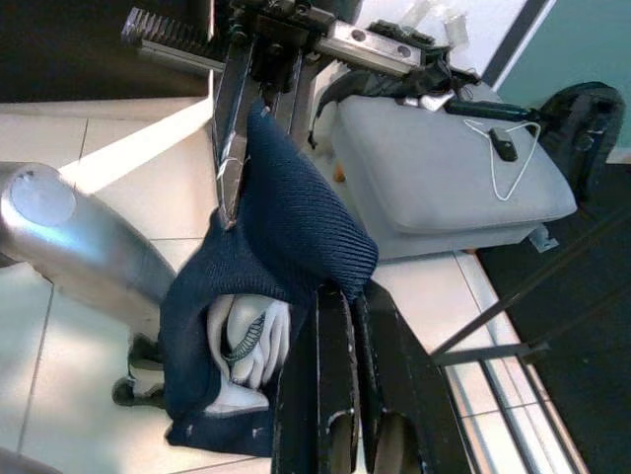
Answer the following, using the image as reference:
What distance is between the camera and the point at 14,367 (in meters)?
0.794

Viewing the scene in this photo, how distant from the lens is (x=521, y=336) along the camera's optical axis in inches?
42.84

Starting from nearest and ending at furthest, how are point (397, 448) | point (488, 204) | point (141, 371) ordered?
1. point (397, 448)
2. point (141, 371)
3. point (488, 204)

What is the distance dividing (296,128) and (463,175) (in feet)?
2.804

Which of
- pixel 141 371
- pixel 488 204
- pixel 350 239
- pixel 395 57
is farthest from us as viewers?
pixel 488 204

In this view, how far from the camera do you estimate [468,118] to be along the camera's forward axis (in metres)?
1.042

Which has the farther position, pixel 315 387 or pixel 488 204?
pixel 488 204

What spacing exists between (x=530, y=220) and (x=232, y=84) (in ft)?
3.034

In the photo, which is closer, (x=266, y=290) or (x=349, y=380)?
(x=349, y=380)

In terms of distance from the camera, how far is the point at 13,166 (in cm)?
33.4

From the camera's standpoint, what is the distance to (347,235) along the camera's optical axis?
0.321 feet

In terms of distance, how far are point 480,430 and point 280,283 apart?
0.992 meters

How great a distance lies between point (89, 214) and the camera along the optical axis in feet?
1.234

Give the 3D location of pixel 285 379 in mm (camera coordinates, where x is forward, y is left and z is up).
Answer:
(71, 6, -26)

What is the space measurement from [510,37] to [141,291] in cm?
123.0

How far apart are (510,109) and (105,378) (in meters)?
1.150

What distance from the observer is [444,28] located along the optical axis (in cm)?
98.2

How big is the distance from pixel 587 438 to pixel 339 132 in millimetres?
983

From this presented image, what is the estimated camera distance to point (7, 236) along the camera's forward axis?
1.065 ft

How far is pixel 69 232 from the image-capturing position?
14.08 inches

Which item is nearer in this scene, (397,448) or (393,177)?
(397,448)

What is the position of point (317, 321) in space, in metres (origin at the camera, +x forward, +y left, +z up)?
(0.078, 0.000, -0.017)

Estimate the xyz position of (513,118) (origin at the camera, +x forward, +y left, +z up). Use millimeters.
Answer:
(1042, -514, 296)
